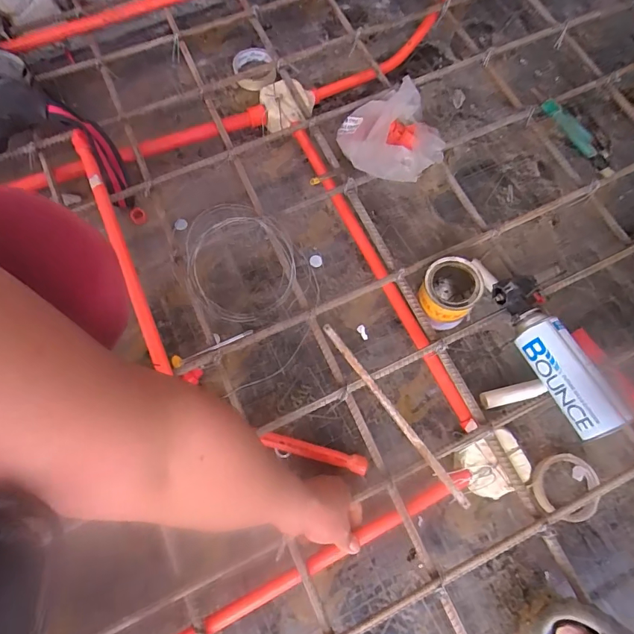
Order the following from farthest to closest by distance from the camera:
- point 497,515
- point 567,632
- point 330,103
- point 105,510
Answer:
point 330,103
point 497,515
point 567,632
point 105,510

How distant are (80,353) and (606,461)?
2.523 feet

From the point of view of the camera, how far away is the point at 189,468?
0.30 meters

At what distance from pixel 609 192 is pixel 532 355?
0.42 metres

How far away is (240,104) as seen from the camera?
885mm

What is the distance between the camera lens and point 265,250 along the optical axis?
0.73m

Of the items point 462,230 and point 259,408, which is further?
point 462,230

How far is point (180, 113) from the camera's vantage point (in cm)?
86.4

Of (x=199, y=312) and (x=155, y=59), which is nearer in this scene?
(x=199, y=312)

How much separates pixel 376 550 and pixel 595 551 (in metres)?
0.37

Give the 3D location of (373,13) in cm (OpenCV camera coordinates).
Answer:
(13.4, -72.5, 100.2)

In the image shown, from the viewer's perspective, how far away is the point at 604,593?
2.176 ft

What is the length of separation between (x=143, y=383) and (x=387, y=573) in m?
0.51

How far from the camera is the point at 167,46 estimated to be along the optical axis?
0.87 metres

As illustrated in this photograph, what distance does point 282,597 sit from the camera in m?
0.58

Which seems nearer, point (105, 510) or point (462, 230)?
point (105, 510)

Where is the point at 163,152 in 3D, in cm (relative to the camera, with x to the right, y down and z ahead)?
(-29.1, -31.3, 79.8)

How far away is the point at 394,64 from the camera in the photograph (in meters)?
0.87

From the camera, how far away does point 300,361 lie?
2.233 feet

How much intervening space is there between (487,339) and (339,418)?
284 millimetres

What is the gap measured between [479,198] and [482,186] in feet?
0.09

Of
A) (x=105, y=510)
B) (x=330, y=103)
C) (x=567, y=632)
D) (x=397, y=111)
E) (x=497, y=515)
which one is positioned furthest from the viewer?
(x=330, y=103)

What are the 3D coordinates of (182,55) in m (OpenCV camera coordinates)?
(-0.273, -0.531, 0.853)
